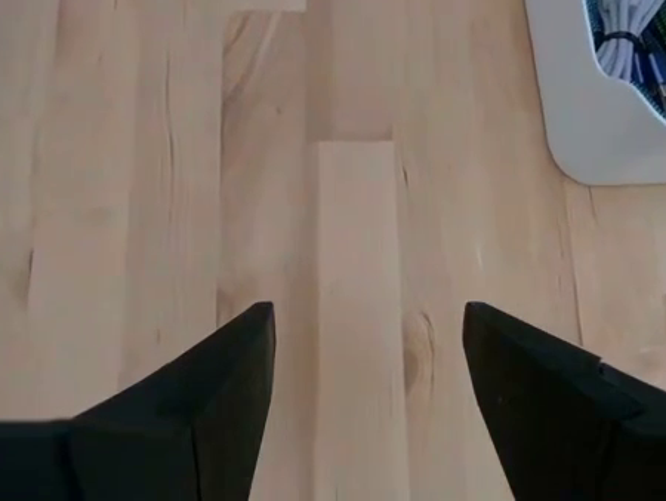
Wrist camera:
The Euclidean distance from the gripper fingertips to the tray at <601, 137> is 17.0 cm.
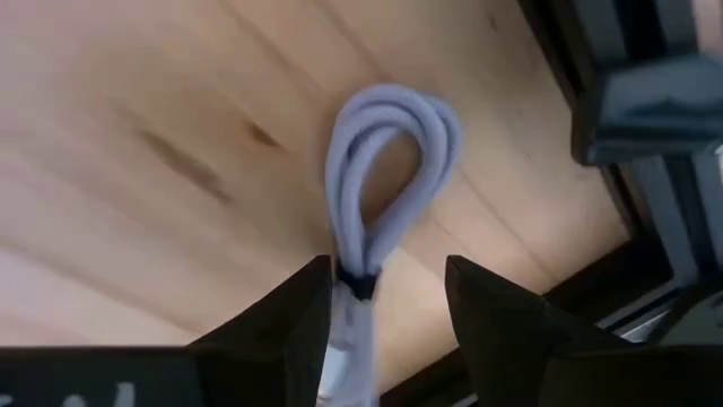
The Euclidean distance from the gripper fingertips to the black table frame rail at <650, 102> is 7.2 cm.
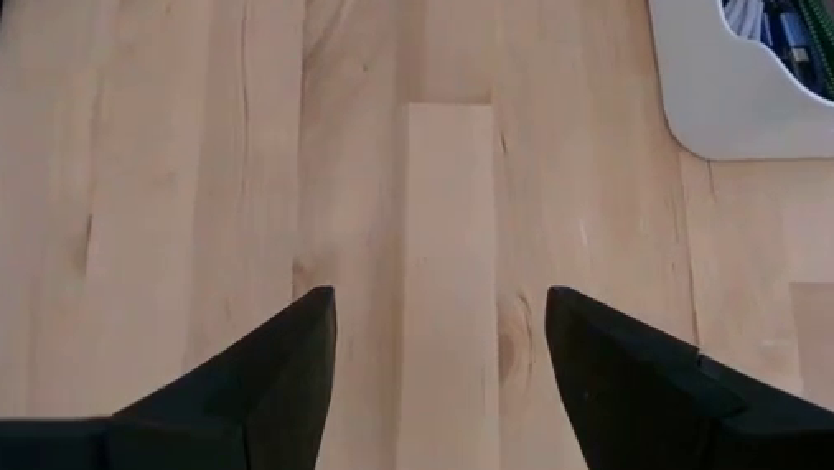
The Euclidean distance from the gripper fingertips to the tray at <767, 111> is 17.6 cm.
